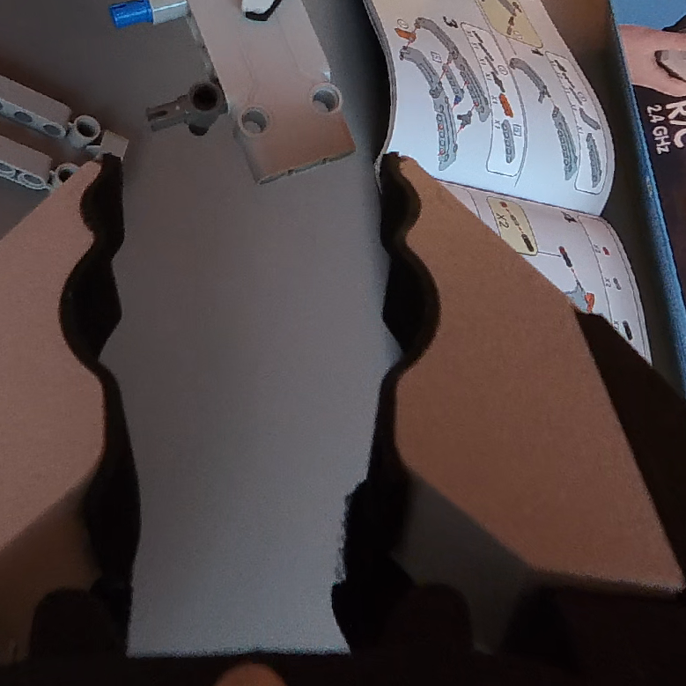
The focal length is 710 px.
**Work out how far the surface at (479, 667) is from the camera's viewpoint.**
5.9 cm, roughly.

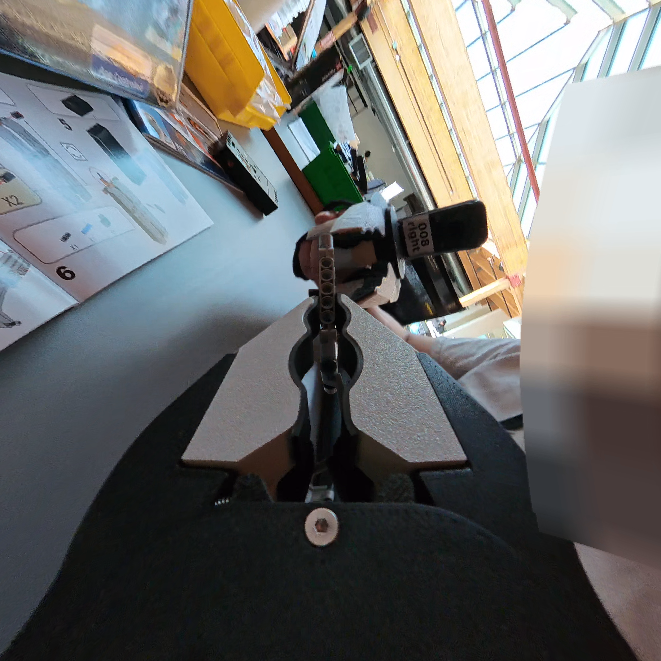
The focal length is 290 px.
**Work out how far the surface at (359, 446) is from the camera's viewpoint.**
7.1 cm, roughly.

